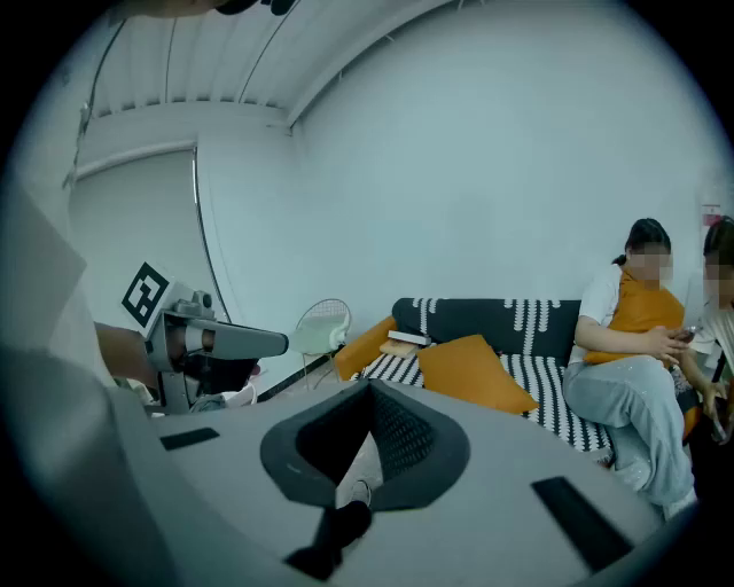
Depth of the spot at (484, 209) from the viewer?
About 0.799 metres from the camera.

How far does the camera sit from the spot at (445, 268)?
Somewhere near 1.047 metres.

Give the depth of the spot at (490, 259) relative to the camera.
About 0.856 metres from the camera.

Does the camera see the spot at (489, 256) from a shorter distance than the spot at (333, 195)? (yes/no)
Yes.

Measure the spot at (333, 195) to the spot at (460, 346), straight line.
Somewhere around 1.548 metres.

